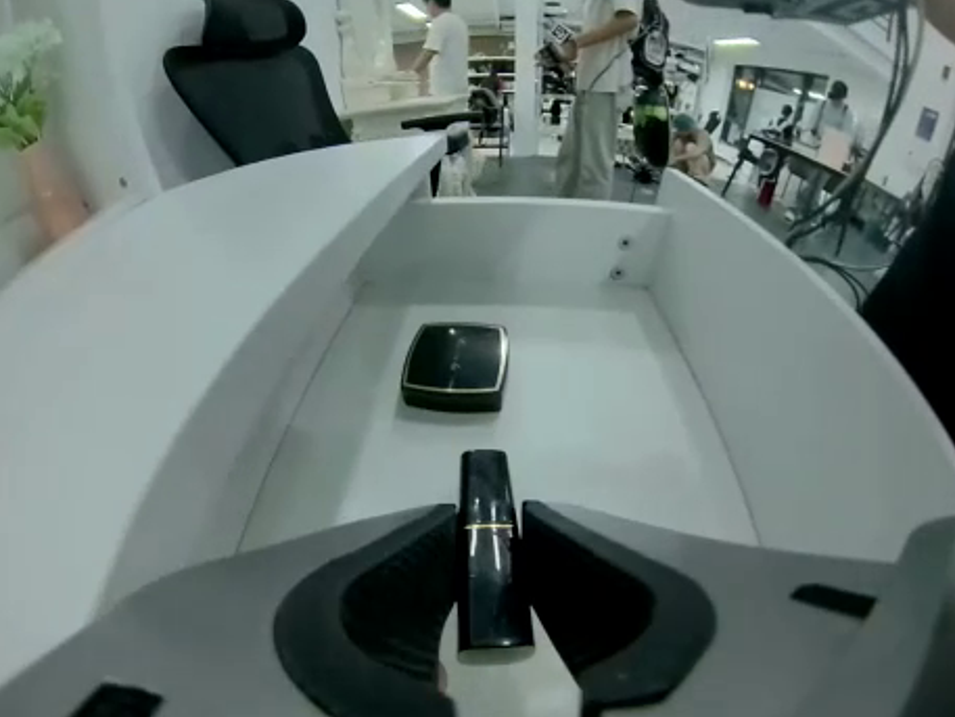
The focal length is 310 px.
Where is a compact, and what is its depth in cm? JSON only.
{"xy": [454, 362], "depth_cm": 19.6}
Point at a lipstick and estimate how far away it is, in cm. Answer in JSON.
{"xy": [490, 563], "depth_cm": 9.9}
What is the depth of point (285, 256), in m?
0.080
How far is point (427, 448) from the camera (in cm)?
17.4
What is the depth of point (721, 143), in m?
3.402
